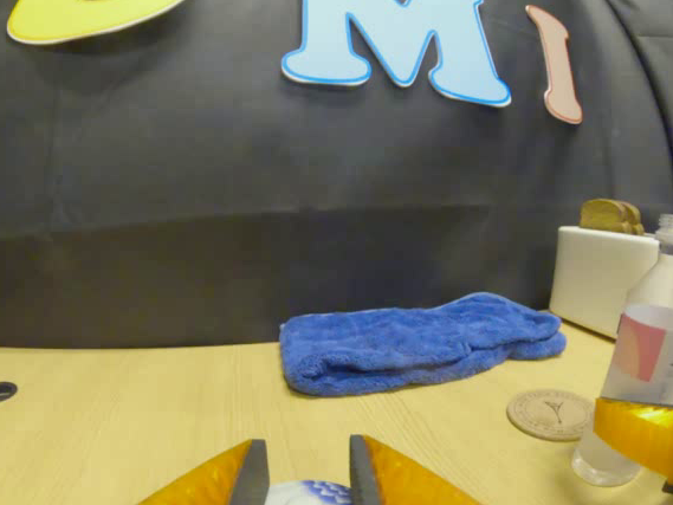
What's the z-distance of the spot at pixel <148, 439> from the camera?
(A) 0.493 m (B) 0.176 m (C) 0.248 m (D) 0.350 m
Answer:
(C) 0.248 m
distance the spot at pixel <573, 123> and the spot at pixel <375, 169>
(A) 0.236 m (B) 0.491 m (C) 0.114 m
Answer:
(B) 0.491 m
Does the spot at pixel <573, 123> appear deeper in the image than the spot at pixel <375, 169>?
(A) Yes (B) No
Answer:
(A) Yes
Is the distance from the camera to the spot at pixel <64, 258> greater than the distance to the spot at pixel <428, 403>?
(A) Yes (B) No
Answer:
(A) Yes
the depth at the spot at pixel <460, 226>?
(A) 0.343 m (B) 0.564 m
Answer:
(B) 0.564 m
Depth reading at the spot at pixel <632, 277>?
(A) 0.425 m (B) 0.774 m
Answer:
(A) 0.425 m
